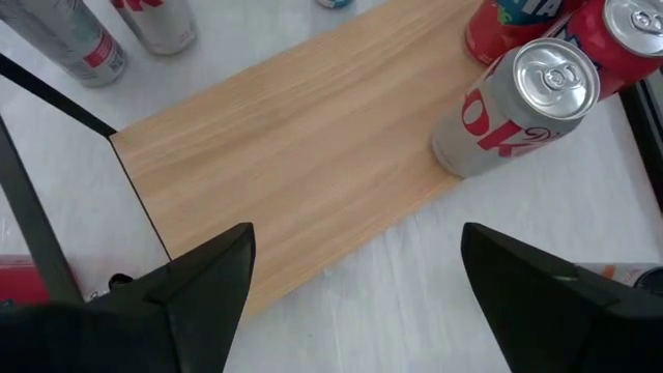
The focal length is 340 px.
Operator: Does the silver cola can at (518, 108) sit on the left-hand side of the gripper in this picture? Answer yes or no.
Robot: No
Operator: find the forward offset of the silver cola can at (518, 108) from the fingertips along the tool axis
Robot: 110mm
